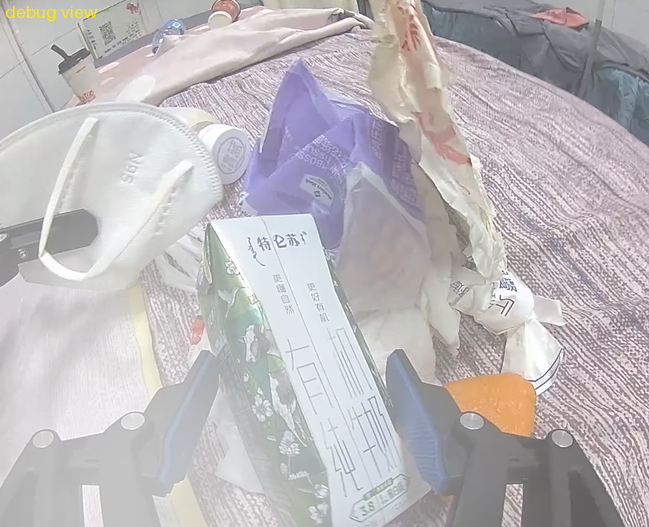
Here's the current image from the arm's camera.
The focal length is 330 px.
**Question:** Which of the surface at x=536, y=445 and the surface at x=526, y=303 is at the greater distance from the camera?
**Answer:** The surface at x=526, y=303

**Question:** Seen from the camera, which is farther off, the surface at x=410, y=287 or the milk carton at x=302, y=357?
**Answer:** The surface at x=410, y=287

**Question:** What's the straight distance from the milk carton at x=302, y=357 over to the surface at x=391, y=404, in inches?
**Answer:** 1.4 inches

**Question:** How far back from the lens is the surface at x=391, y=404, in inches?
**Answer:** 3.9 inches

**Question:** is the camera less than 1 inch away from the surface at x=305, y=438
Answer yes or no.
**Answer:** No

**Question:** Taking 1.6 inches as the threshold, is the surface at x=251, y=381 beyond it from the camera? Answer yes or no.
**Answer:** Yes

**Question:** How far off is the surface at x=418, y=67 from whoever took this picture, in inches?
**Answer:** 3.5 inches

